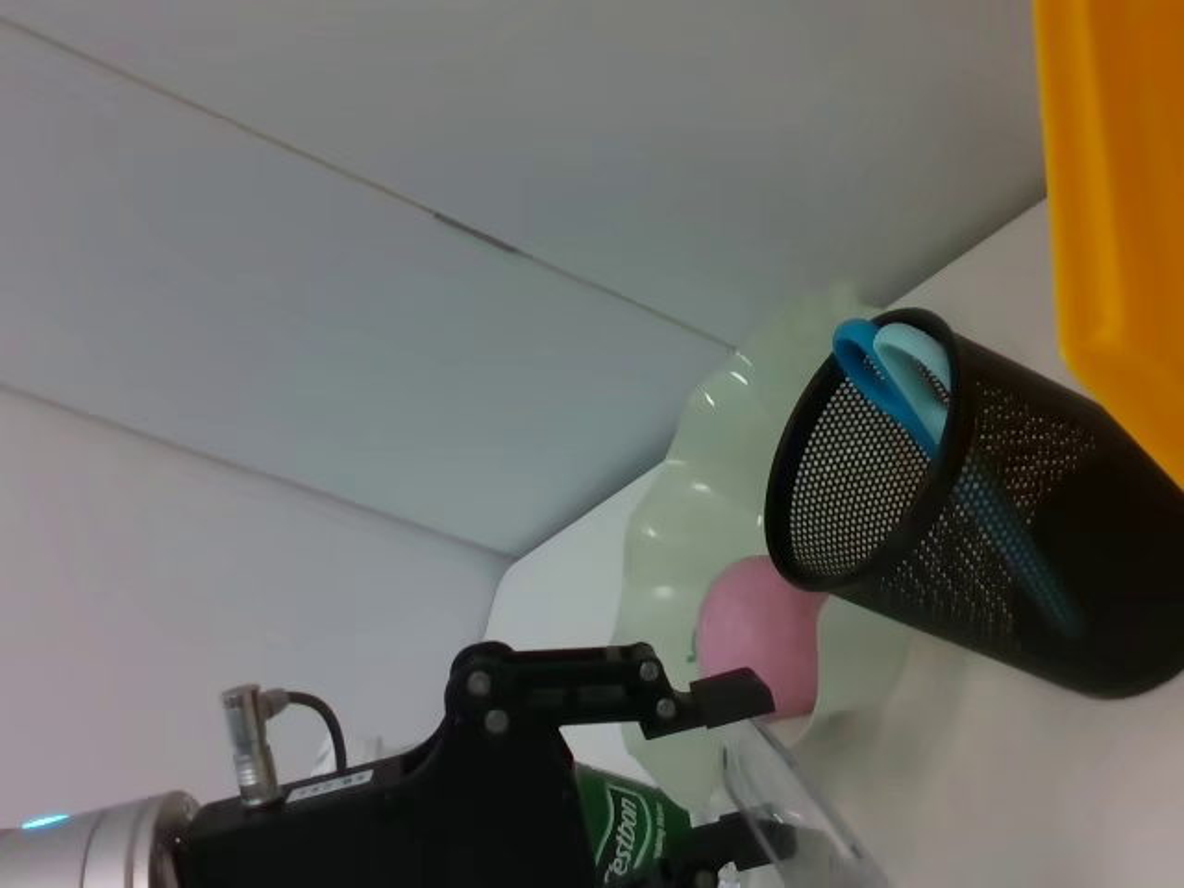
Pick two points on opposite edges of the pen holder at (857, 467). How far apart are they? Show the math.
Actual span: about 7.6 cm
Edge pixels: (949, 641), (1047, 379)
Span in the image = sqrt((1047 - 949)^2 + (641 - 379)^2) = 280 px
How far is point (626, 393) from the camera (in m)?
0.672
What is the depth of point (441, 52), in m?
0.459
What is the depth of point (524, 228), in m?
0.551
